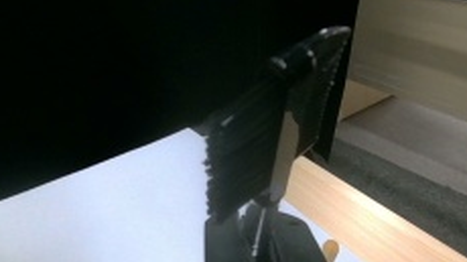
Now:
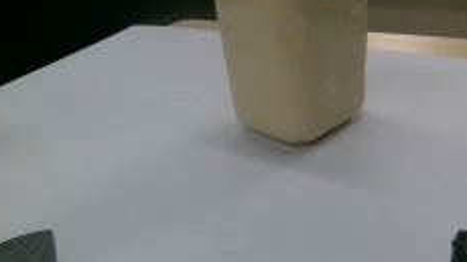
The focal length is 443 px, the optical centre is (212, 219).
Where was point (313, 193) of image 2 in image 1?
out of view
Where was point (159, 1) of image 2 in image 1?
[236, 57]
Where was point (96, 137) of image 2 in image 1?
out of view
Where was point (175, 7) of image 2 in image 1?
[253, 63]
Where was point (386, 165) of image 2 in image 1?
out of view
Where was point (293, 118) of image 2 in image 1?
out of view
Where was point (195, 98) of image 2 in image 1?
out of view
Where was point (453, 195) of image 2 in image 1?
out of view
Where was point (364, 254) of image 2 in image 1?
out of view
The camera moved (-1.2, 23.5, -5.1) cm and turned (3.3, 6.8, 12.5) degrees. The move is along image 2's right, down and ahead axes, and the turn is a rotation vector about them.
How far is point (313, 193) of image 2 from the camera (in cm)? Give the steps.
In image 1: out of view, so can't triangulate
Estimated depth ≈ 28.0 cm
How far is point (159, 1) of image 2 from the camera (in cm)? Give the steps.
In image 1: (236, 57)
Lens distortion: small
Corrected for the turn = (236, 57) rotated by (-3.3, -6.8, -12.5) degrees = (151, 89)
Parallax in y = 89 - 1 = 88 px
Pixels from centre = 89 - 219 = -130 px
Depth = (focal length * move down - pixels from centre * move ahead) / parallax = (443 * 23.5 - (-130) * (-5.1)) / 88 = (10410.5 - 663) / 88 = 9747.5 / 88 = 110.8 cm
